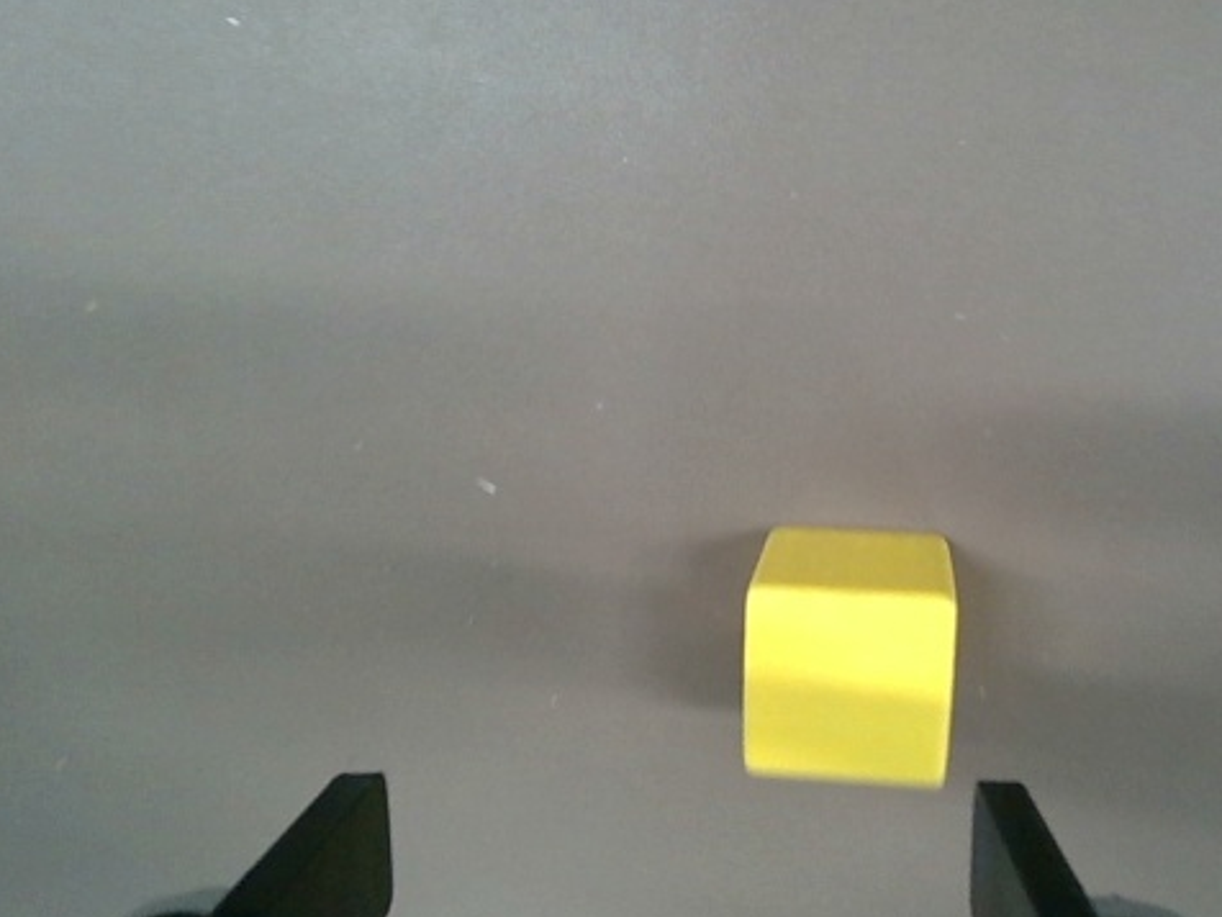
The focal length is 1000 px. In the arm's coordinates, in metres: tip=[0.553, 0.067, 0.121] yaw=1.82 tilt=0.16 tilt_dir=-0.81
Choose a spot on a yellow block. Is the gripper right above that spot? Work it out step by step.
Yellow block: pixel (848, 607)
Spot straight below the gripper: (751, 634)
Offset right in the picture ≈ 0.023 m
Offset up in the picture ≈ 0.008 m
Picture right, in the arm's axes = (cos(yaw), sin(yaw)) = (cos(1.82), sin(1.82)) = (-0.247, 0.969)
Picture up, in the arm's axes = (-sin(yaw), cos(yaw)) = (-0.969, -0.247)
Move = offset right × picture right + offset up × picture up = 0.023 × (-0.247, 0.969) + 0.008 × (-0.969, -0.247) = (-0.013, 0.020) m
Target = tip + move = (0.553, 0.067) + (-0.013, 0.020) = (0.540, 0.087) m
Distance to move = √((-0.013)² + 0.020²) = 0.024 m
Lined up (within 0.02 m)? 0.024 ≥ 0.02, so no
